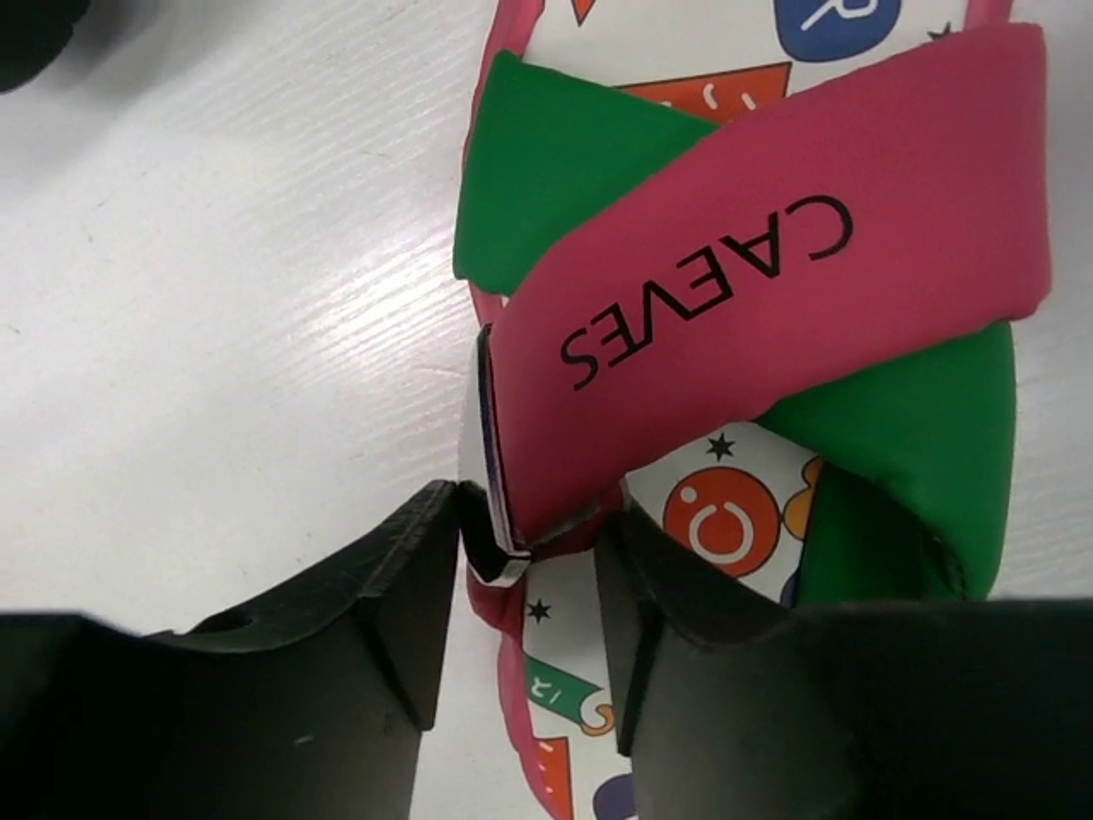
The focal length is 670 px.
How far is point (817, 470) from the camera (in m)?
0.134
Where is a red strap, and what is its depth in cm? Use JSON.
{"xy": [856, 226], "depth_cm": 9.4}
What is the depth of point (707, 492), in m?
0.140
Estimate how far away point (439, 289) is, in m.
0.185
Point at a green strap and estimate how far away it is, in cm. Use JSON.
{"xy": [912, 434], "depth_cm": 10.1}
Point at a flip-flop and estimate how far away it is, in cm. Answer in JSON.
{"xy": [810, 269], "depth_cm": 9.5}
